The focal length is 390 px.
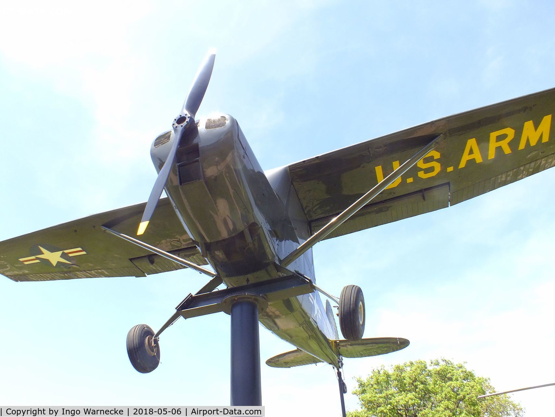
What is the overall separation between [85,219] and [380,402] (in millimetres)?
25342

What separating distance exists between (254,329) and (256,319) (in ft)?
0.48

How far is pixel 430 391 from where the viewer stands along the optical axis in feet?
85.7

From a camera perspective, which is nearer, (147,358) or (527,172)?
(147,358)

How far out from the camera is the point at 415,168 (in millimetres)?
6157

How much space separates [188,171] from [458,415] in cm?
2744

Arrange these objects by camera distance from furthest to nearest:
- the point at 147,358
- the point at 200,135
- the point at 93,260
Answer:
the point at 93,260 → the point at 147,358 → the point at 200,135

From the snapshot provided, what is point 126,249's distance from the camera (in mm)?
7502

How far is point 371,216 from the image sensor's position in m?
6.94

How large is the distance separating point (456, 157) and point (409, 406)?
969 inches

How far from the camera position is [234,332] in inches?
188

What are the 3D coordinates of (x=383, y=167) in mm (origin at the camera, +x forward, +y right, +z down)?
(5970, 1627, -631)

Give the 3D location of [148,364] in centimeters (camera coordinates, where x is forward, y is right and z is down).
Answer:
(536, -181, 217)

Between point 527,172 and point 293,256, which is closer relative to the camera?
point 293,256

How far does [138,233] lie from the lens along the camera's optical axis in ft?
12.2

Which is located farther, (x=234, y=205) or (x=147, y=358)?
(x=147, y=358)

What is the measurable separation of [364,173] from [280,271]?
214cm

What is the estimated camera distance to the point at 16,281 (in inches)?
325

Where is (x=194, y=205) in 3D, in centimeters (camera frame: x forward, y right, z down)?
(439, -94, -4)

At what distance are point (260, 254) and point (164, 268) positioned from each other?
3740mm

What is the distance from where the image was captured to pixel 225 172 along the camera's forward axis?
4255 millimetres

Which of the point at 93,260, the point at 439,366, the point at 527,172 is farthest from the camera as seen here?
the point at 439,366

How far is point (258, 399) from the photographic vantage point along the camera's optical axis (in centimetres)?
434
